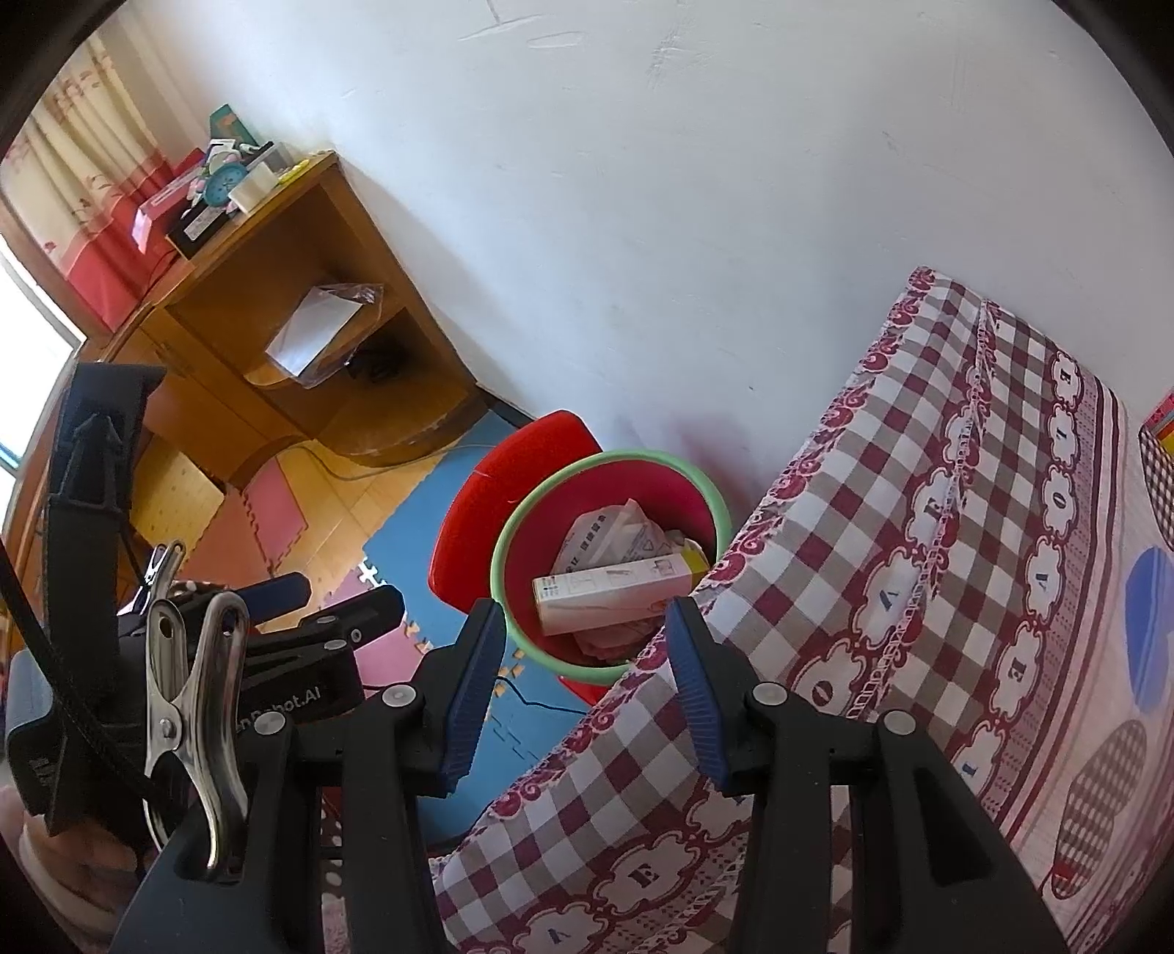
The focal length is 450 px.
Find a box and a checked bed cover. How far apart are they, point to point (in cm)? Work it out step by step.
Box: at (596, 597), depth ≈ 45.7 cm
Checked bed cover: at (960, 555), depth ≈ 12.0 cm
Offset in the image plane ≈ 15.0 cm
Depth offset = 45.7 - 12.0 = 33.7 cm
Distance = √(offset in the image plane² + depth offset²) = √(15.0² + 33.7²) = 36.9 cm
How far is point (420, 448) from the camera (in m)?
1.15
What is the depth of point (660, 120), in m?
0.22
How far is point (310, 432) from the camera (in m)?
1.18
